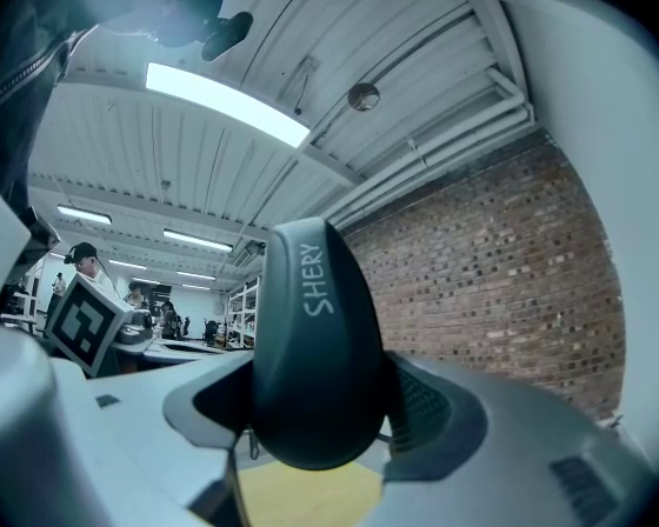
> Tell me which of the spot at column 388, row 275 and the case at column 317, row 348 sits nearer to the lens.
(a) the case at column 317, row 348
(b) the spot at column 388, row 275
(a) the case at column 317, row 348
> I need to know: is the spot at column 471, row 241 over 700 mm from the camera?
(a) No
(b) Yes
(b) Yes
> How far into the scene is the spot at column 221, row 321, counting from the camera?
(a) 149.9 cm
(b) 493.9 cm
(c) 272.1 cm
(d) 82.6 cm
(b) 493.9 cm
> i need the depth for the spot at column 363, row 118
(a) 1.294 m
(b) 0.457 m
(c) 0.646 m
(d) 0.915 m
(a) 1.294 m
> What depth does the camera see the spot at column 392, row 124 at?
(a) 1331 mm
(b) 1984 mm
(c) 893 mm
(a) 1331 mm
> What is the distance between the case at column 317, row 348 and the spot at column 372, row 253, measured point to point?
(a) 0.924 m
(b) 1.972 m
(b) 1.972 m
